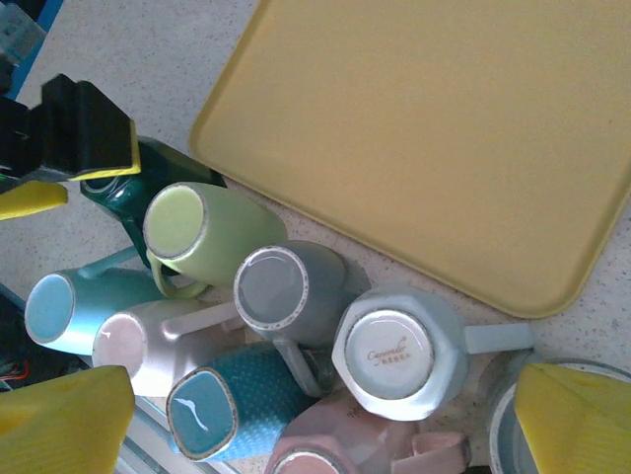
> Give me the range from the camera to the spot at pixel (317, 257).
Looking through the camera, the spot at pixel (317, 257) is about 25.4 cm away.
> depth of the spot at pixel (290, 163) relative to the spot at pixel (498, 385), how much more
Compared with the spot at pixel (498, 385), the spot at pixel (290, 163) is farther from the lens by 16.6 cm.
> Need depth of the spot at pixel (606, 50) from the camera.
The scene depth at the spot at pixel (606, 50) is 28.4 cm.
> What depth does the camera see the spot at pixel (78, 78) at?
The spot at pixel (78, 78) sits 52.6 cm from the camera.
